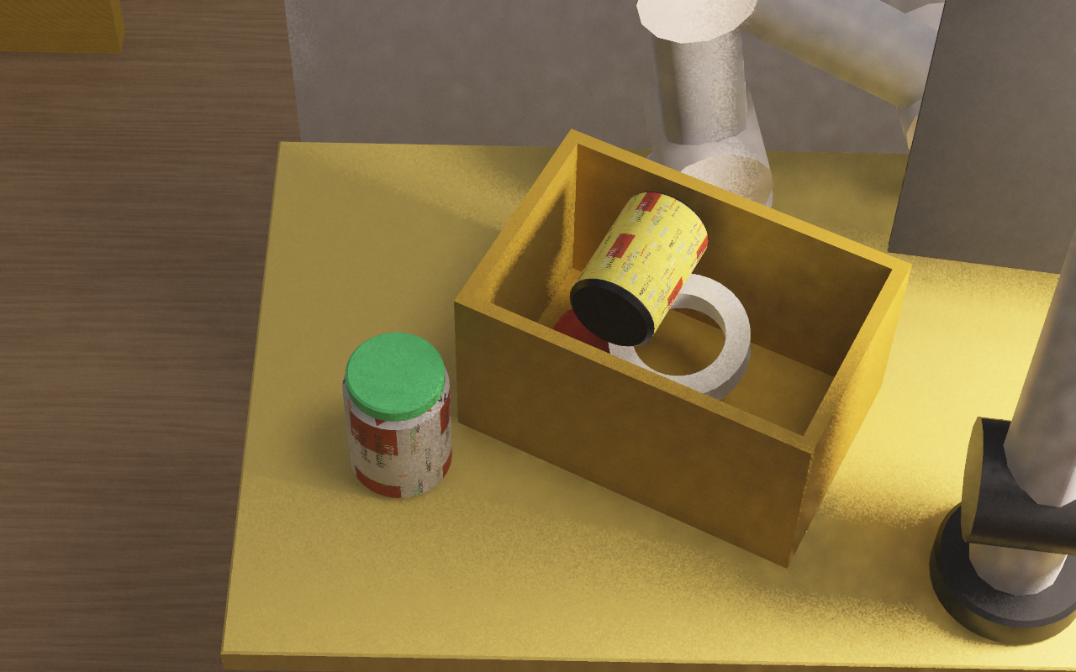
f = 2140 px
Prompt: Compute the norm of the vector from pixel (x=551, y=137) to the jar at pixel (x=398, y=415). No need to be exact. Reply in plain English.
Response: Between pixel (x=551, y=137) and the jar at pixel (x=398, y=415), the distance is 2 ft.

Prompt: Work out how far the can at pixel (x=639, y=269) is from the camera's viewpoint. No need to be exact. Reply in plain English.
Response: The scene depth at the can at pixel (x=639, y=269) is 5 ft.

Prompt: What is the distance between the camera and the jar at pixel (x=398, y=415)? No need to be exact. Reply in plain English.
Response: The range from the camera to the jar at pixel (x=398, y=415) is 5 ft.

